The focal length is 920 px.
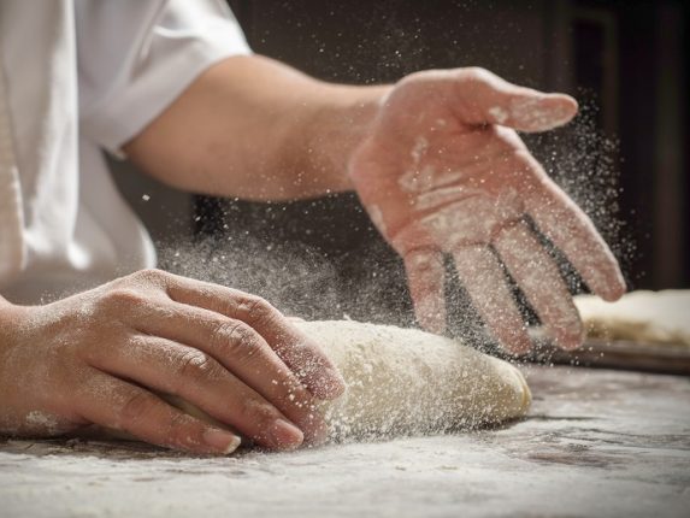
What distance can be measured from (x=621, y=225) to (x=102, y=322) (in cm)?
458

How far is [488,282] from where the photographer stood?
1.74 metres

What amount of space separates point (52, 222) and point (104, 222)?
0.23m

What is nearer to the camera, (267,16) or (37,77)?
(37,77)

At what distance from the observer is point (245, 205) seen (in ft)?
9.53

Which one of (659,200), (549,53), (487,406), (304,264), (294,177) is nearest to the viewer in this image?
(487,406)

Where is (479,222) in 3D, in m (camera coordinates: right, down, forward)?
(0.26, -0.07, 1.80)

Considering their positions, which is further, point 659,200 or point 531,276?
point 659,200

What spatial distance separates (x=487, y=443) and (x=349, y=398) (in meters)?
0.20

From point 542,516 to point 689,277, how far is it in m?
5.17

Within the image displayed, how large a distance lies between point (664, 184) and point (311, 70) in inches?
123

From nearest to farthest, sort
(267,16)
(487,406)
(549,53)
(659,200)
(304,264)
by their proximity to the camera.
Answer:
1. (487,406)
2. (304,264)
3. (267,16)
4. (549,53)
5. (659,200)

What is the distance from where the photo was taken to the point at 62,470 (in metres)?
1.00

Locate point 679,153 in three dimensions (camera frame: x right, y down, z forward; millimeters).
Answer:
(2012, -634, 5609)

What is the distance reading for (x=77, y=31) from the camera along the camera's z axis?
2.18m

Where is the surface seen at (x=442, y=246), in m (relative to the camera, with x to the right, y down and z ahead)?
(0.19, -0.02, 1.82)

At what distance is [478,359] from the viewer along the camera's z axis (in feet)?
5.08

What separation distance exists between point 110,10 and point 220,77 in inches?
12.0

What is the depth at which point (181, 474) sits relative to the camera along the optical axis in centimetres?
101

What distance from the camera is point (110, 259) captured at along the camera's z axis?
6.62ft

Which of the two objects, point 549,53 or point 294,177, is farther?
point 549,53

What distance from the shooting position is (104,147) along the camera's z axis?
2317mm

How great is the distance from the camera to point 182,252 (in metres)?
1.95
